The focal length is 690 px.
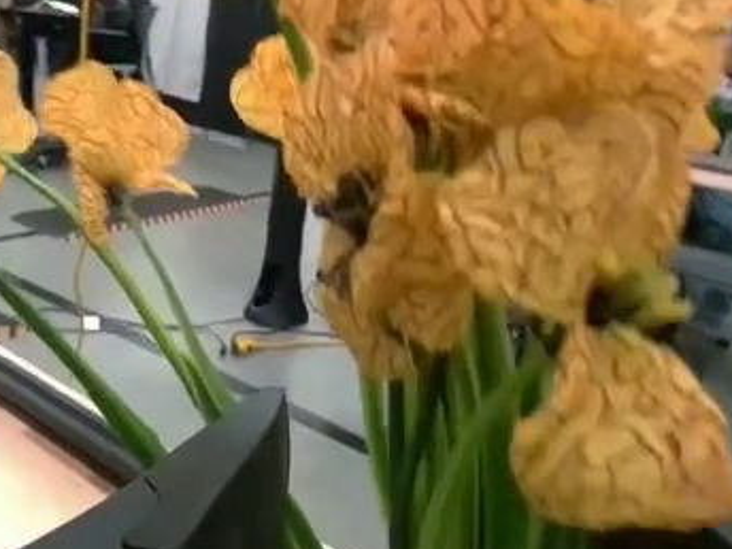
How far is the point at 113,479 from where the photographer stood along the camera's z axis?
38.4 cm

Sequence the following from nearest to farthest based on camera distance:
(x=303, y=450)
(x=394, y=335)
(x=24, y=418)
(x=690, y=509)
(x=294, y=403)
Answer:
(x=690, y=509) < (x=394, y=335) < (x=24, y=418) < (x=303, y=450) < (x=294, y=403)

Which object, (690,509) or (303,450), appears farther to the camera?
(303,450)

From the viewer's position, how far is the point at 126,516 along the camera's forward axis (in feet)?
0.211

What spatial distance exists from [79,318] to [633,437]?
2690mm

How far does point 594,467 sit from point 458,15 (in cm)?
5.0

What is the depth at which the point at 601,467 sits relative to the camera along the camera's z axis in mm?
63

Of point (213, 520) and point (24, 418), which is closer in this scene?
point (213, 520)

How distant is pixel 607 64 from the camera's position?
7.5 cm

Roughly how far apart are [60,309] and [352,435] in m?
1.269

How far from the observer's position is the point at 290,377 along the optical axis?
92.10 inches

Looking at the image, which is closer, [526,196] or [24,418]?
[526,196]

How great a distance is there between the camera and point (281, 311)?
280.1 centimetres

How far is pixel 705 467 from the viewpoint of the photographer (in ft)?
0.199

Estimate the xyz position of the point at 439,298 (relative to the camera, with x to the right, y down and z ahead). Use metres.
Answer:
(0.008, 0.003, 0.079)

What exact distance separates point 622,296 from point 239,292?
2975mm

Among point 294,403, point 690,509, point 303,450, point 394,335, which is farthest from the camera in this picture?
point 294,403

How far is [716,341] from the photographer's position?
3069 millimetres

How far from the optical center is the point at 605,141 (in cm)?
7.2

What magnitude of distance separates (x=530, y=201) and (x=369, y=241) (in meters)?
0.019

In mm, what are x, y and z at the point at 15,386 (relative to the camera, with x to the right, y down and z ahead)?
(-230, 73, 444)

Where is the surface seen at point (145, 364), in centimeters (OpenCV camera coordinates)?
(-74.6, 30.7, 230.9)
